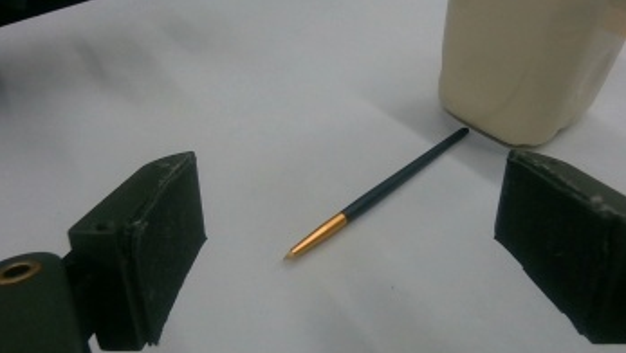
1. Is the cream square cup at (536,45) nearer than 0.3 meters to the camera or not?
Yep.
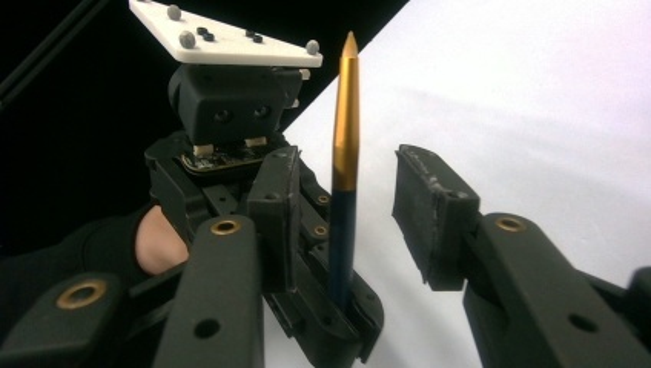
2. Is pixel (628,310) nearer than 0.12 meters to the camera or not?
Yep.
